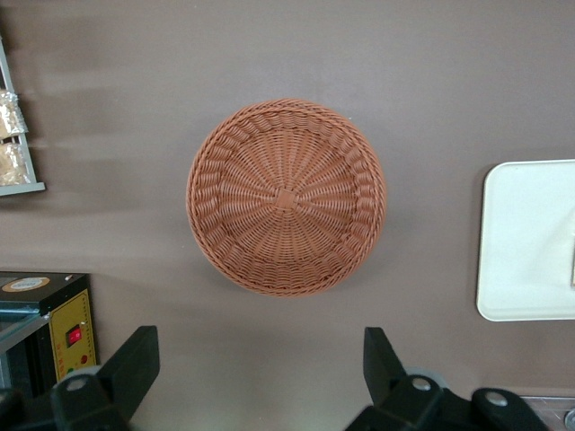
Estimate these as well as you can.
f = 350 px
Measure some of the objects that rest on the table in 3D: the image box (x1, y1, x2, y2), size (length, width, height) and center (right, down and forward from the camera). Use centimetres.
1. round wicker basket: [187, 99, 386, 296]; [28.3, 28.2, 5.9]; [-0.2, -2.2, 53.7] cm

